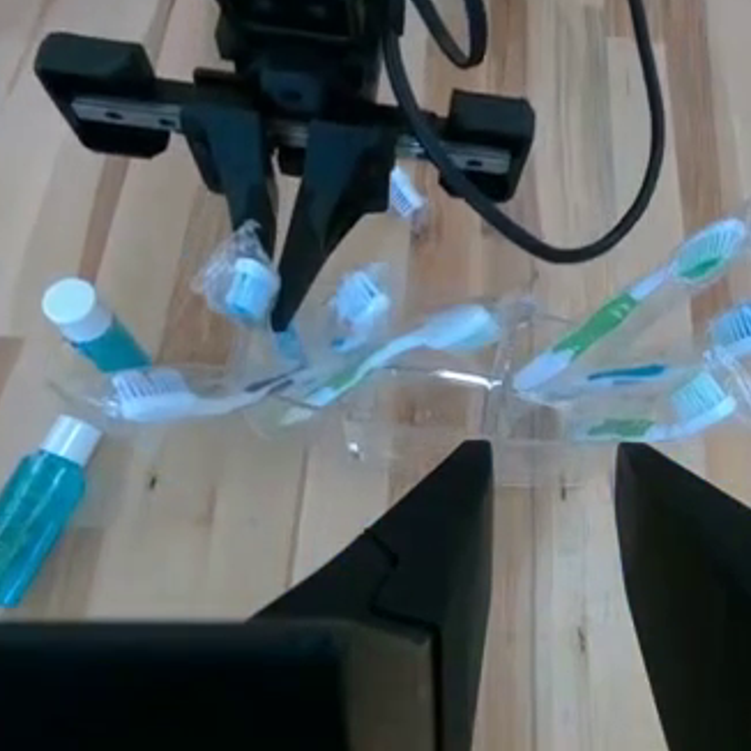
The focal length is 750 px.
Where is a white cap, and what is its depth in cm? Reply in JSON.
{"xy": [77, 314], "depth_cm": 32.1}
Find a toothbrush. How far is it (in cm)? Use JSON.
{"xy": [706, 252], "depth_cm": 26.6}
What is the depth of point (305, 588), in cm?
6.4
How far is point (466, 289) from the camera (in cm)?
44.6
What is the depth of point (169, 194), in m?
0.452
